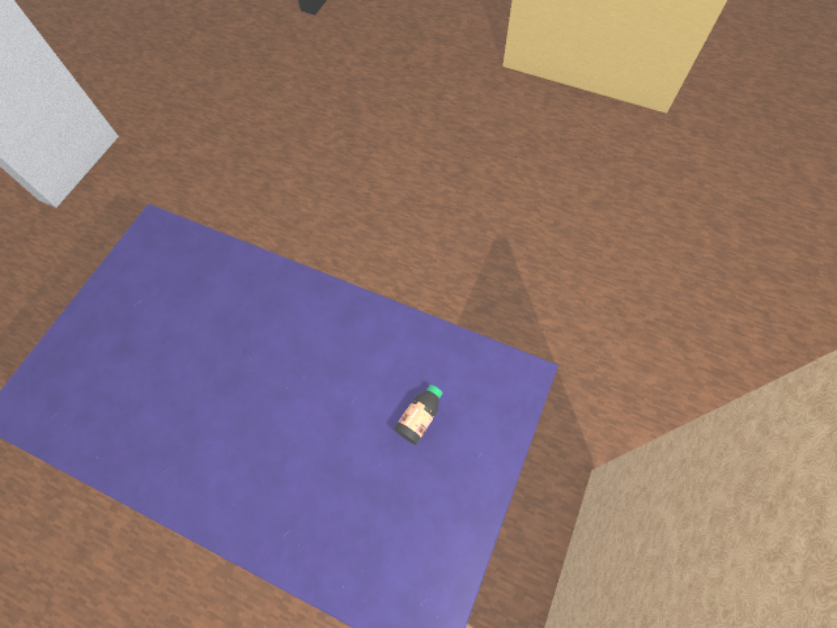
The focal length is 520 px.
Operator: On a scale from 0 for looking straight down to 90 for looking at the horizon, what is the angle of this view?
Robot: 24°
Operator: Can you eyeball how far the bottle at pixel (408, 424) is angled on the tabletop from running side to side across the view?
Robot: 56°
